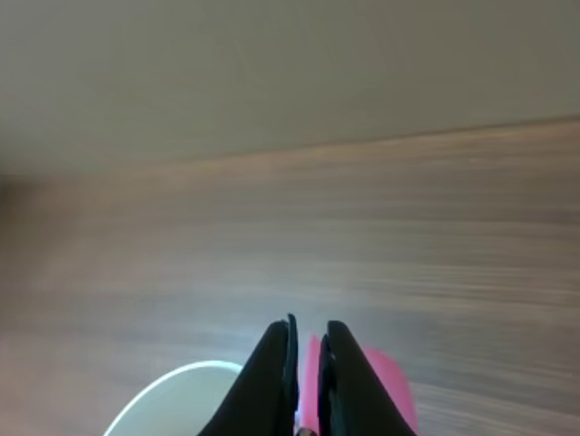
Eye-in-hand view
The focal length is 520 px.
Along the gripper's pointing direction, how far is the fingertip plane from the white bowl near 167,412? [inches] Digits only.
6.9
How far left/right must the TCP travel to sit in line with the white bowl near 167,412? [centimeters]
9.8 to the left
